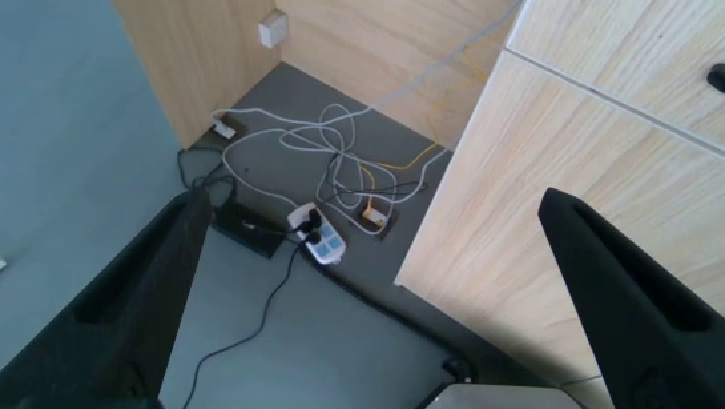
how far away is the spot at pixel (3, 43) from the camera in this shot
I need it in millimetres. 1296 millimetres
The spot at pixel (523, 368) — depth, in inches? 38.6 inches
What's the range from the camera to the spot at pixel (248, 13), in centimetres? 110.0 centimetres
